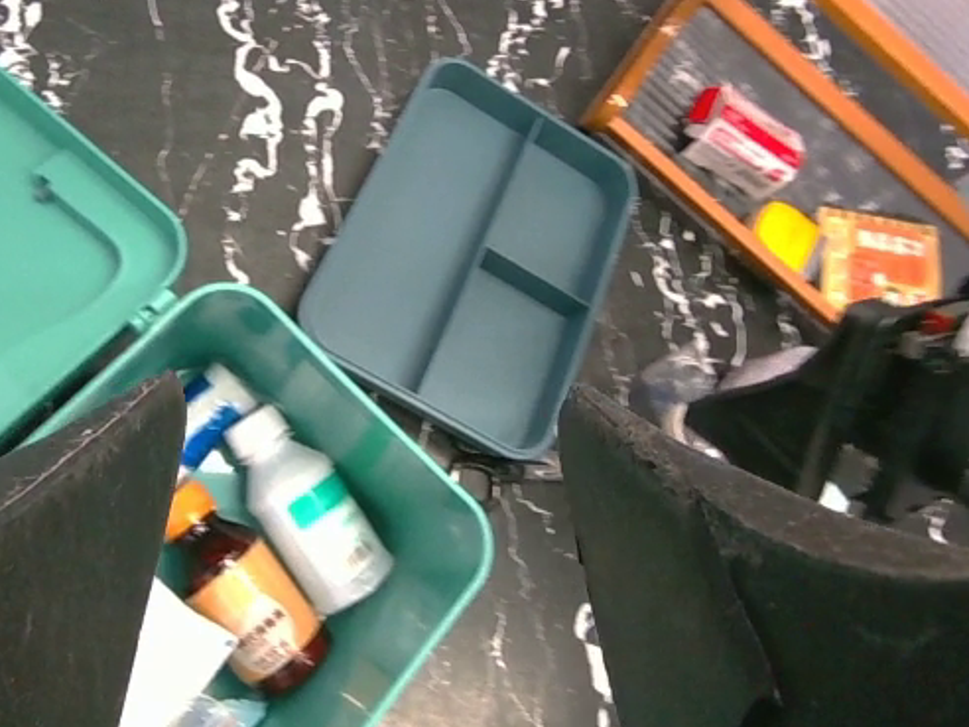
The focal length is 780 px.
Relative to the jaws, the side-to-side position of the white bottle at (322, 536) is 0.9in to the left.
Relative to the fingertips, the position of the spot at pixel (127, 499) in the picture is lower.
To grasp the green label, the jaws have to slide left.
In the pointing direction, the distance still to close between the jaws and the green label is 3.1in.
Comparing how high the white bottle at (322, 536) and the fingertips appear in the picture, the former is lower.
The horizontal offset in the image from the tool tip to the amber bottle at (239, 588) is 2.3in to the left.
